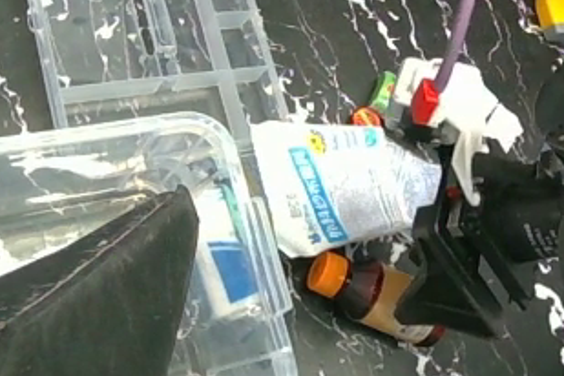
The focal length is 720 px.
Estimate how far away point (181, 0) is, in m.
0.505
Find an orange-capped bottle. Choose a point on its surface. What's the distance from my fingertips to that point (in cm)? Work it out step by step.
Where the fingertips would meet: pixel (372, 209), depth ≈ 14.9 cm
Orange-capped bottle: pixel (367, 291), depth ≈ 48.1 cm
Ahead = object depth − fingertip depth = 48.1 − 14.9 = 33.2 cm
Right of the fingertips ≈ -0.7 cm
Down from the fingertips ≈ 9.7 cm
Straight-line distance = √(ahead² + right² + down²) = √(33.2² + (-0.7)² + 9.7²) = 34.6 cm
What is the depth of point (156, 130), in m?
0.367
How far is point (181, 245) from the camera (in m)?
0.141
